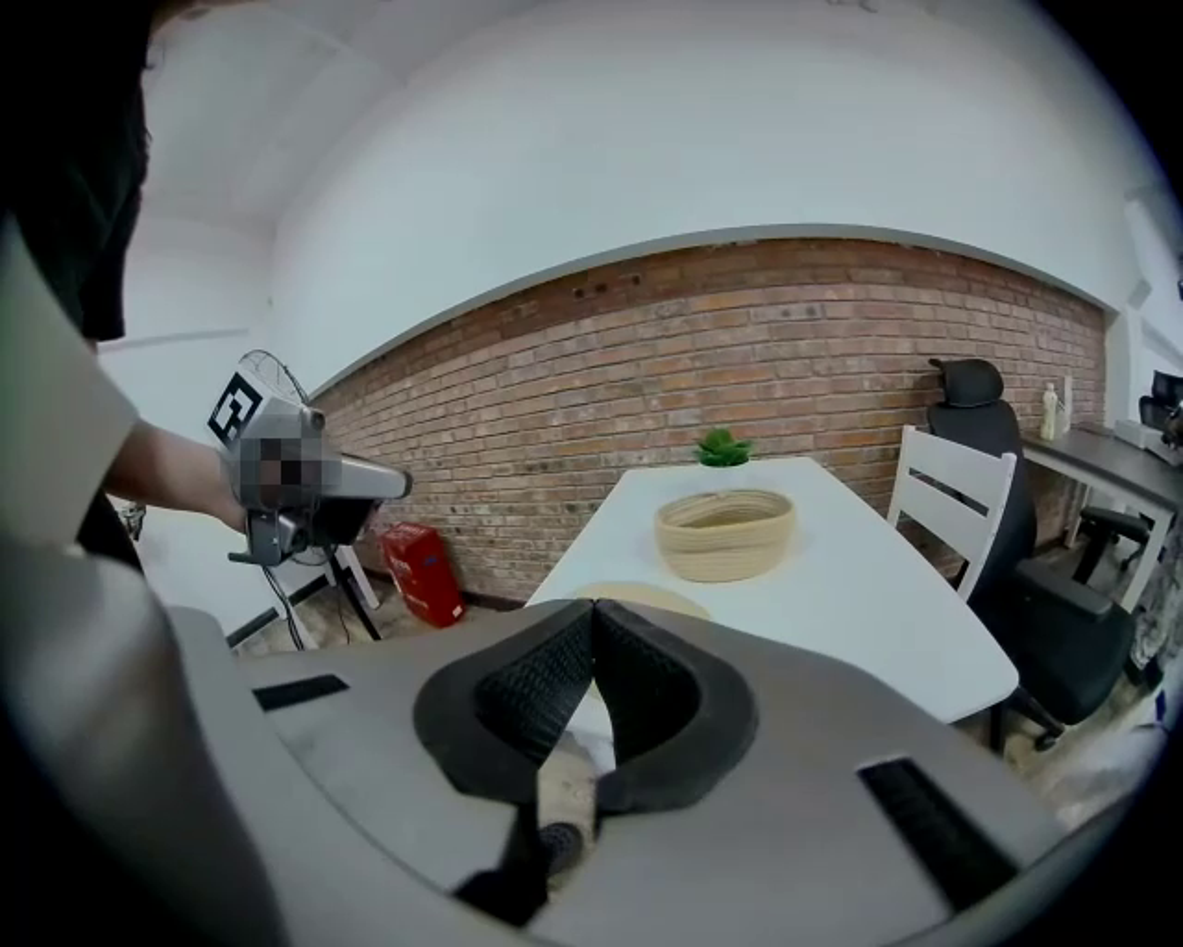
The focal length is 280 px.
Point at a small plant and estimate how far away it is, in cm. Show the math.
Position in the image: (721, 450)
Edges: (697, 447), (749, 447)
Size in the image = 749 - 697 = 52 px
Real size ≈ 10.9 cm
Depth = focal length * real size / size in the image = 280 * 10.9 / 52 = 58.7 cm
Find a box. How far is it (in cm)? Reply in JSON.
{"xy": [725, 531], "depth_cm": 35.1}
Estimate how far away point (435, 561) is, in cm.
130.6
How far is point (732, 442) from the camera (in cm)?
58.4
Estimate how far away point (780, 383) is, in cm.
77.3
